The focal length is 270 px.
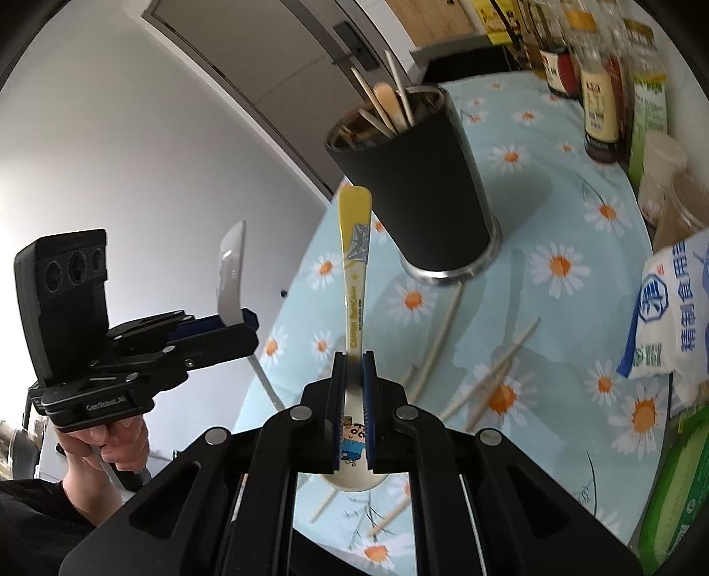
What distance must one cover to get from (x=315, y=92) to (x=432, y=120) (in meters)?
1.349

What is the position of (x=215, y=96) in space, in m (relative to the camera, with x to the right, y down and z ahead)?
(-0.803, -1.162, 1.135)

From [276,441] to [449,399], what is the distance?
0.180 meters

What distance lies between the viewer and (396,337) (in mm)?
265

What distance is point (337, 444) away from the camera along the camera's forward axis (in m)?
0.069

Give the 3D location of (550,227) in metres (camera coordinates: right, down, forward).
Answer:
(0.205, -0.069, 0.219)

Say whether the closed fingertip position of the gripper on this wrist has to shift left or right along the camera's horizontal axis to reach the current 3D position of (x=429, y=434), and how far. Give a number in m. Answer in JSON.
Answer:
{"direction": "right", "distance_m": 0.021}

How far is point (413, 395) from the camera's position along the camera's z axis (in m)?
0.224

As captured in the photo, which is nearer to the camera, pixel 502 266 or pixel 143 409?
pixel 143 409

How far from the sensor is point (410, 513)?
6.54 inches

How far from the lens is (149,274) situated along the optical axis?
1.018 m

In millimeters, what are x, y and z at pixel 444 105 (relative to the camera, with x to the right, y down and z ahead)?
(61, -123, 139)

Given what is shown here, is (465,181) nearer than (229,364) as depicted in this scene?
Yes

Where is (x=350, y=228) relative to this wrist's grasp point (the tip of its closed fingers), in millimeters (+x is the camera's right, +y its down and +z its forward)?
(-1, -64, -17)

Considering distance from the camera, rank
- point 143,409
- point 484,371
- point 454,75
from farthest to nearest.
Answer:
point 454,75, point 484,371, point 143,409

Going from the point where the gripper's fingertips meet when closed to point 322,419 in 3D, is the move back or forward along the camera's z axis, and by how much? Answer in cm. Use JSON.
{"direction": "back", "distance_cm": 5.1}

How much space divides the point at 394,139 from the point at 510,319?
0.173 metres

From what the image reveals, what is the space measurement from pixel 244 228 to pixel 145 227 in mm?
1274

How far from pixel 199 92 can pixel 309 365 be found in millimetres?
1659

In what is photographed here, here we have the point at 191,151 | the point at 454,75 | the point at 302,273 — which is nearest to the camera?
the point at 302,273

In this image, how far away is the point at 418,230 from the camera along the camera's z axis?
217 mm

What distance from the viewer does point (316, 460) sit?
0.064m

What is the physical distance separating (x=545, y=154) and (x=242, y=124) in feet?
5.373

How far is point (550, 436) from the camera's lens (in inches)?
5.59

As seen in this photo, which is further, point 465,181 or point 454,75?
point 454,75

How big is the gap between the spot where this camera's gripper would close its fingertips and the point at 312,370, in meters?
0.186

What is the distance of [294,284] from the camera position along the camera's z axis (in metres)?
0.402
